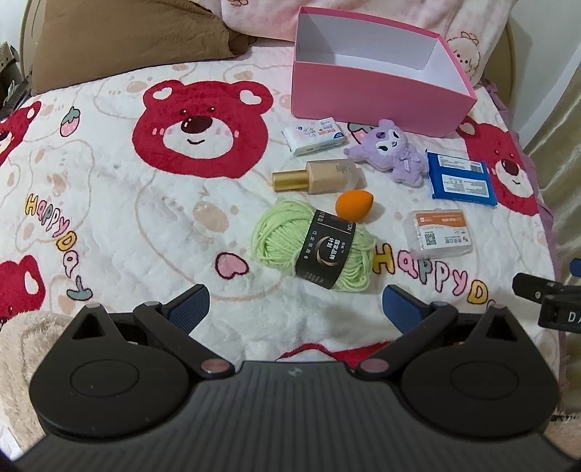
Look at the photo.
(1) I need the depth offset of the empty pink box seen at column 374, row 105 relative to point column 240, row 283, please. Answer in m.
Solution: Close to 0.081 metres.
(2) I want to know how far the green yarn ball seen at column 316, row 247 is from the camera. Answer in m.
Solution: It's 0.254 metres away.
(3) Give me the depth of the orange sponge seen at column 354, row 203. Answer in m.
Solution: 0.309 metres.
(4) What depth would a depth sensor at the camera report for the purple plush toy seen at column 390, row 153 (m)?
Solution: It's roughly 0.358 metres from the lens.
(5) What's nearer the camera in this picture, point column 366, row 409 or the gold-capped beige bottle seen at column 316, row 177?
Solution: Point column 366, row 409, I think.
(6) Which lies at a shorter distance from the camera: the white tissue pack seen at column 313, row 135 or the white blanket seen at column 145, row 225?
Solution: Closer: the white blanket
